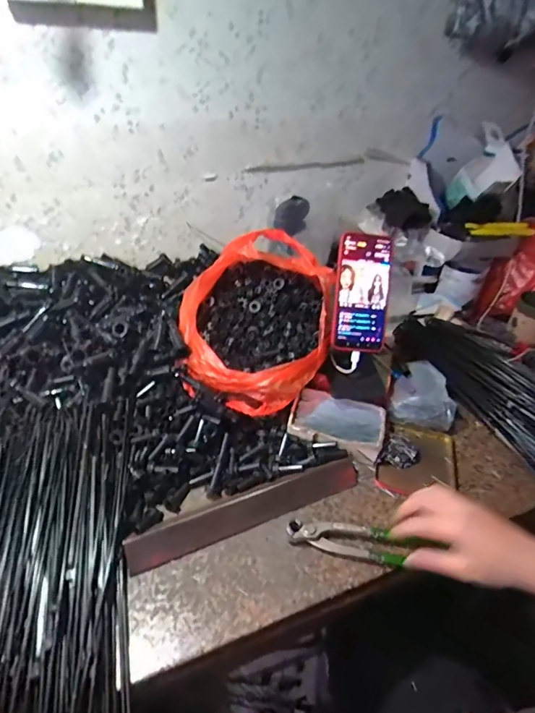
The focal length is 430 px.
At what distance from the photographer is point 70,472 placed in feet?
1.623

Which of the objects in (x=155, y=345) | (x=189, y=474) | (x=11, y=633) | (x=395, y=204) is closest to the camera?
(x=11, y=633)

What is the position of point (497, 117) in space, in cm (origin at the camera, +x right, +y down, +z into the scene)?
(58.9, -61.1, 110.3)

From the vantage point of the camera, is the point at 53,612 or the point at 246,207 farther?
the point at 246,207

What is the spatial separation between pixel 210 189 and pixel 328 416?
0.491 m

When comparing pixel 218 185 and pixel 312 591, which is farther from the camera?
pixel 218 185

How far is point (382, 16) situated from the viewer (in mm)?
779

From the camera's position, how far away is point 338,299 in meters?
0.599

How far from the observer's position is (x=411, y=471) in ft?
1.889

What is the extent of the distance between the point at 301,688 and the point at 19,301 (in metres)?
1.005

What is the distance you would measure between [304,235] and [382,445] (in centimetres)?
42.7

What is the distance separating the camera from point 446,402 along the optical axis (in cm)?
63.3

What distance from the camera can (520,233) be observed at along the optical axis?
888 millimetres

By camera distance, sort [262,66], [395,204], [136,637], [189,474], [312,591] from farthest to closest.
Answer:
[395,204], [262,66], [189,474], [312,591], [136,637]

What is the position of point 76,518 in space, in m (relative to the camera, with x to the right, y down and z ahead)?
(-0.204, 0.173, 0.462)

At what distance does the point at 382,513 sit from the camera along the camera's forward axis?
530mm

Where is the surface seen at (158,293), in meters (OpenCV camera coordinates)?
(-0.207, -0.119, 0.819)

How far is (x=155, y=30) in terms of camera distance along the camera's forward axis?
0.647 meters

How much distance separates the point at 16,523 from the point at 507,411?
0.638 meters

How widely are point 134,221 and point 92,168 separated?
0.109 metres

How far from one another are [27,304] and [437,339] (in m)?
0.695

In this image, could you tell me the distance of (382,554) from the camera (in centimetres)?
47.2

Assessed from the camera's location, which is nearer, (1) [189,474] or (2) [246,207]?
(1) [189,474]
